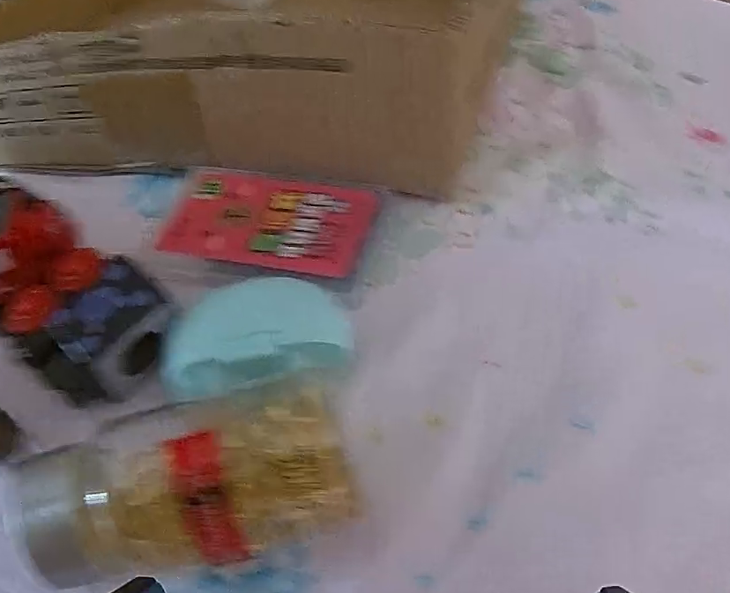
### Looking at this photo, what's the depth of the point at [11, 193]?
21.7 cm

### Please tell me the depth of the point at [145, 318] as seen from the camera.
19.9 cm

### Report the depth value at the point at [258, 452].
14.8 cm

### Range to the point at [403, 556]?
16.9 cm

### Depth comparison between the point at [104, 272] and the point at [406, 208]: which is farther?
the point at [406, 208]

